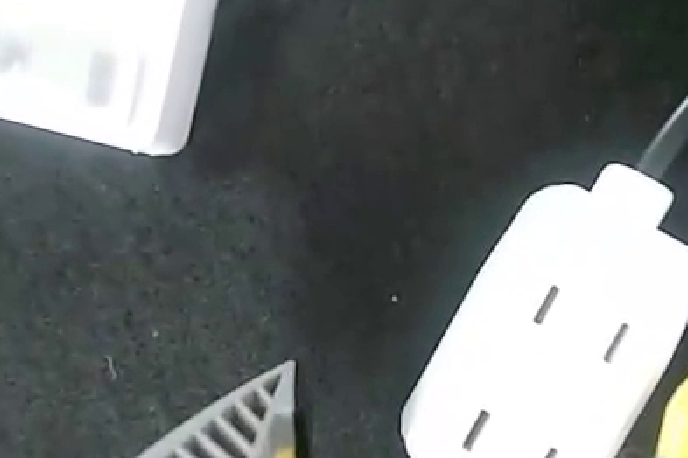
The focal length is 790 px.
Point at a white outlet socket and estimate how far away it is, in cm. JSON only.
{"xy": [557, 362], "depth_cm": 11.7}
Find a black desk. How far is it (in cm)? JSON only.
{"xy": [67, 345], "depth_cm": 14.6}
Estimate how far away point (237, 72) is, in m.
0.140
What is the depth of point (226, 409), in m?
0.113
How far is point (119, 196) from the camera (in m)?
0.143
